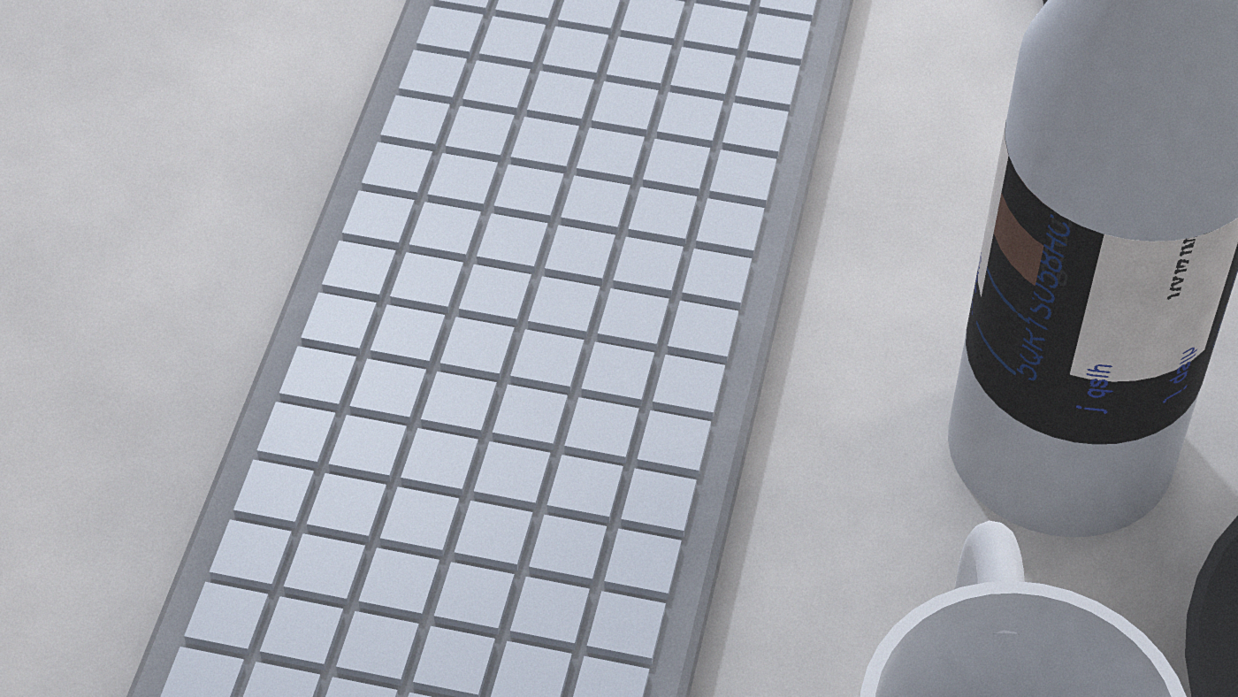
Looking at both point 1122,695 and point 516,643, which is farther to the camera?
point 516,643

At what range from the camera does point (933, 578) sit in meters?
0.626

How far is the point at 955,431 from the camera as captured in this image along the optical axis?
642 millimetres

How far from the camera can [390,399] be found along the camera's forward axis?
0.639m

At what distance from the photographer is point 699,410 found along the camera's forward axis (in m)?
0.638

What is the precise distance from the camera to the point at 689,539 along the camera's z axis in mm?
616

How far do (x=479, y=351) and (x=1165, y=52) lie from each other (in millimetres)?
212

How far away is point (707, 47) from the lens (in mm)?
723

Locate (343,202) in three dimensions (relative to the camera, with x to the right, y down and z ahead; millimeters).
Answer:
(-77, -40, 685)

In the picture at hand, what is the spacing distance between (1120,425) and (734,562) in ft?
0.340

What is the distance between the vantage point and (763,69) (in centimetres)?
71.6

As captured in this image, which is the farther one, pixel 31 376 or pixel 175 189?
pixel 175 189

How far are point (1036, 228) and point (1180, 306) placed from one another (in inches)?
1.54

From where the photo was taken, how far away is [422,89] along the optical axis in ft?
2.327

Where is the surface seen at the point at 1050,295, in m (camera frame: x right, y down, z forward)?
(0.100, -0.012, 0.569)

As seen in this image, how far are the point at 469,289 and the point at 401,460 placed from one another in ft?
0.187

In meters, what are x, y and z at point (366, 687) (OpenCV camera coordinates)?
(-0.060, 0.080, 0.584)

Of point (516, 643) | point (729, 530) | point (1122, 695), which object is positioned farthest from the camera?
point (729, 530)

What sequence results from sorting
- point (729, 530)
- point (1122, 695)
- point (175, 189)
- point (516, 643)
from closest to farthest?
point (1122, 695)
point (516, 643)
point (729, 530)
point (175, 189)

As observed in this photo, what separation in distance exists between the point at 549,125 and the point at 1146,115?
22.3 cm

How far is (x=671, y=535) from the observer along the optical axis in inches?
24.26

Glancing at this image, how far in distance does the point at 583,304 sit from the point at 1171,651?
177mm
